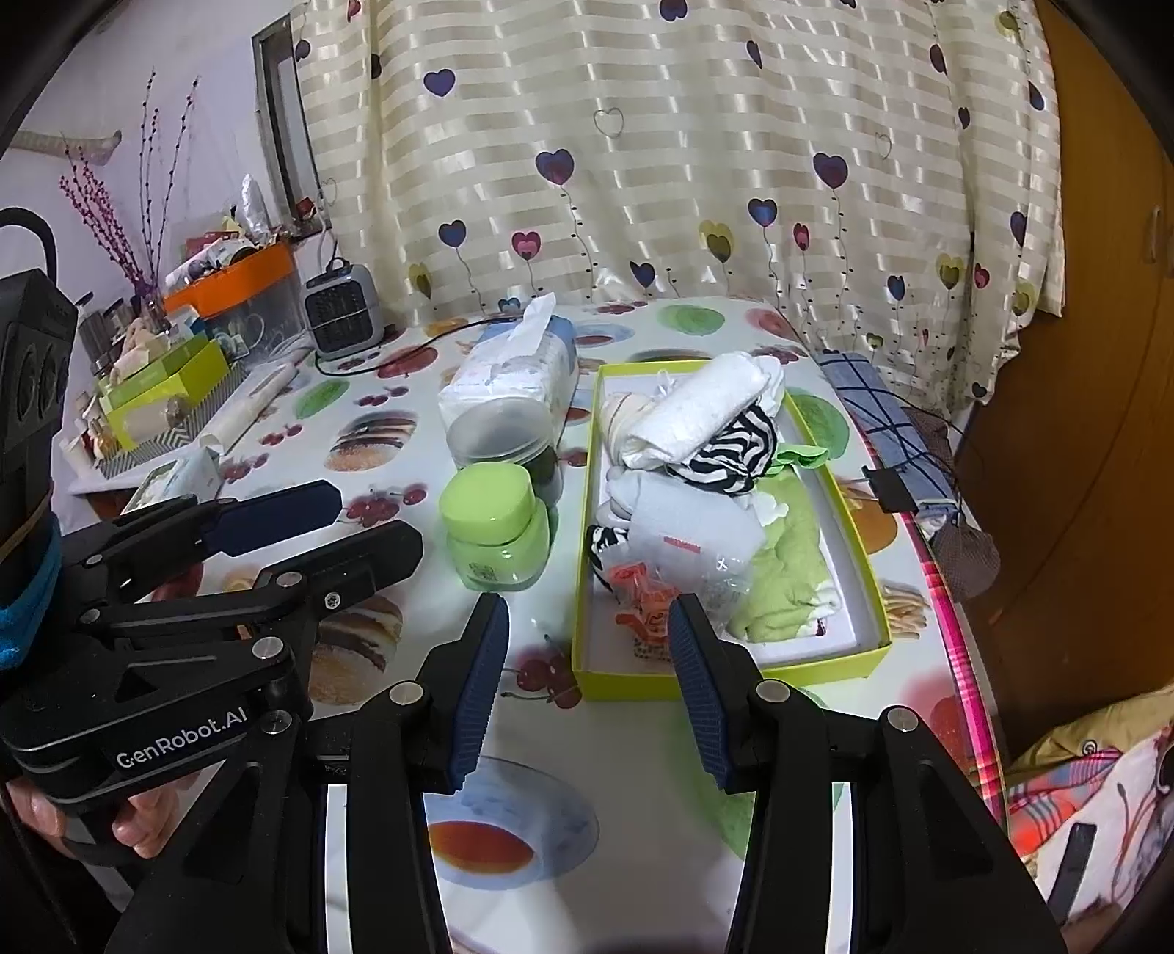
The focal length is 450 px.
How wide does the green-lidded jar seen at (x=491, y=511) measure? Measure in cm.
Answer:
Roughly 5.7 cm.
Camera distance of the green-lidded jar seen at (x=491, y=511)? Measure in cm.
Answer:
Looks like 22.4 cm.
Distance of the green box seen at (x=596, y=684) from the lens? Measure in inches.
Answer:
Estimated at 7.4 in.
